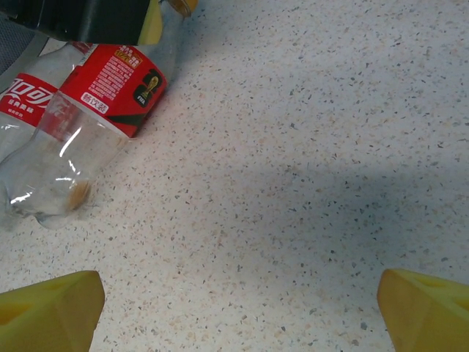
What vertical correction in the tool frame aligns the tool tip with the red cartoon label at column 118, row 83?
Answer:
3.8 centimetres up.
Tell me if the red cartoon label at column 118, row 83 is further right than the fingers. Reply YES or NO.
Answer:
NO.
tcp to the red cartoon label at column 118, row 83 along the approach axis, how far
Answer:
17.9 centimetres.
